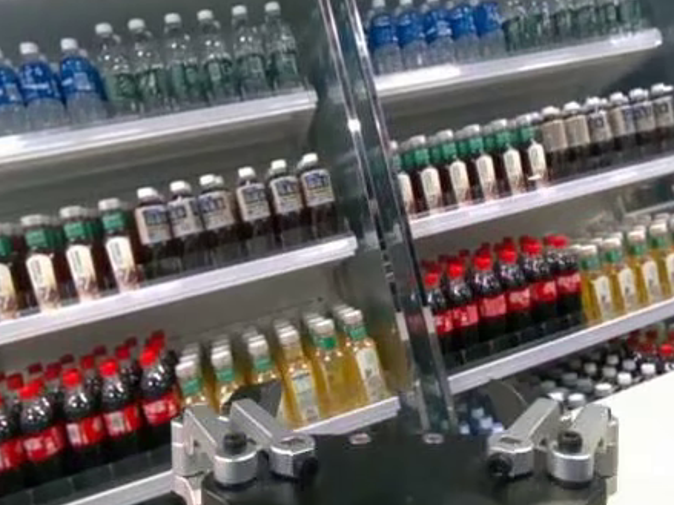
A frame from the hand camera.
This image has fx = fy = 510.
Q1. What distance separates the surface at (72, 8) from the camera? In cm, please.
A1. Approximately 122.1 centimetres

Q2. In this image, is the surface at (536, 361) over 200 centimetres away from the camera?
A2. No

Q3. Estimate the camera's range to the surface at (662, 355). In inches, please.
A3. Approximately 49.1 inches

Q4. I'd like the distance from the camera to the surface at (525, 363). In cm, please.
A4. Approximately 114.3 centimetres

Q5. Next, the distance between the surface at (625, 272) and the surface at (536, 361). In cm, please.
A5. Approximately 33.8 centimetres

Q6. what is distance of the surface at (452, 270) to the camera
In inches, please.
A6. Approximately 46.1 inches

